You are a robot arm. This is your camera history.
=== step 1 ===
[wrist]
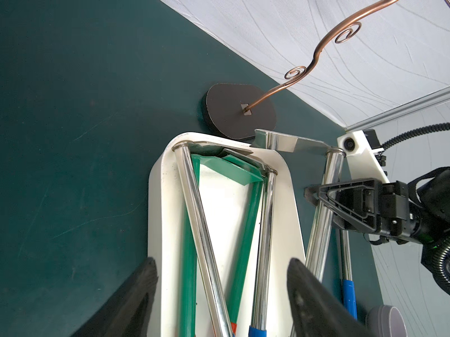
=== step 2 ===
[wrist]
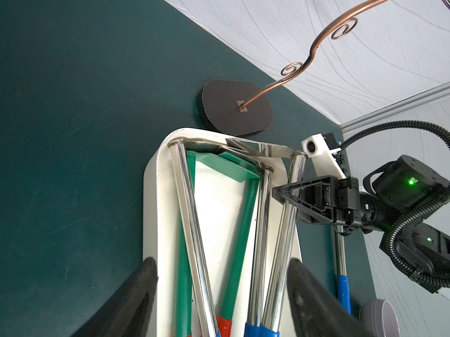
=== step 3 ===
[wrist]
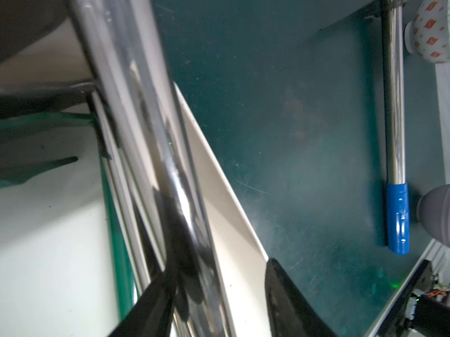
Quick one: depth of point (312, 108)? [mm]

about 223 millimetres

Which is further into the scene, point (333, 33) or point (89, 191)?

point (333, 33)

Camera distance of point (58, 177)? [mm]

about 117 millimetres

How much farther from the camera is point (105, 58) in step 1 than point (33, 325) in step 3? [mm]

168 millimetres

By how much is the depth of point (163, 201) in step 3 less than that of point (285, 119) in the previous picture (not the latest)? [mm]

496 millimetres

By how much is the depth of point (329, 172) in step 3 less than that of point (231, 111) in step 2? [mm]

153 millimetres

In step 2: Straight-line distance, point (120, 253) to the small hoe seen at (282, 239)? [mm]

about 212 millimetres

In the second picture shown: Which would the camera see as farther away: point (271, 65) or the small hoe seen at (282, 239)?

point (271, 65)

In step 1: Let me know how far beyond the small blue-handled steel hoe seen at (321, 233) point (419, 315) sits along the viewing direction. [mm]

about 354 millimetres

